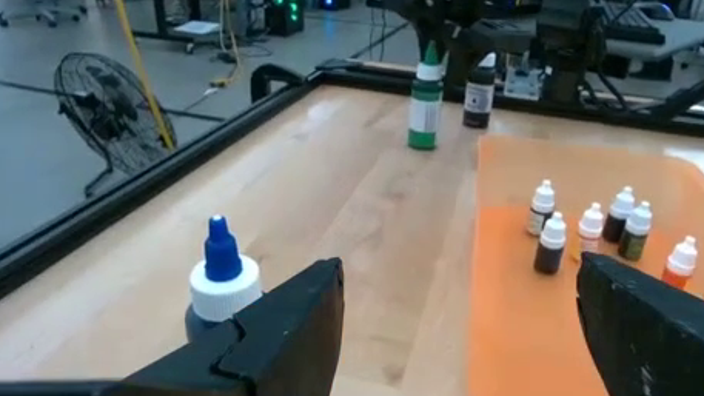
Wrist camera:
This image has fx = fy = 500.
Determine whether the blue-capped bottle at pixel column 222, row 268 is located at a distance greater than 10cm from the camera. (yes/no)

yes

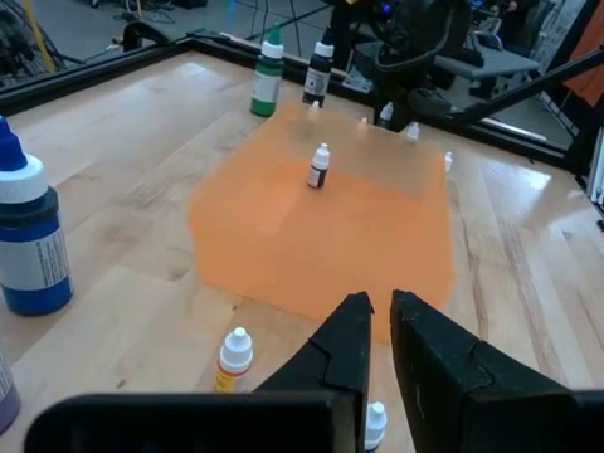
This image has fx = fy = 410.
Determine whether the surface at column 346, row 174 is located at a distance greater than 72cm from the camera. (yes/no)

no

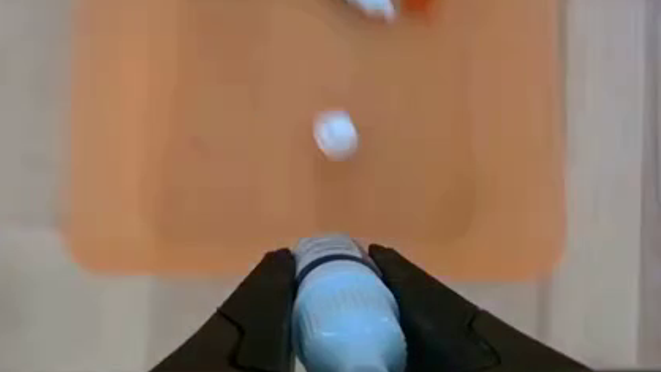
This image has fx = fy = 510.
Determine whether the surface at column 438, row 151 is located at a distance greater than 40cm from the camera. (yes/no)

no

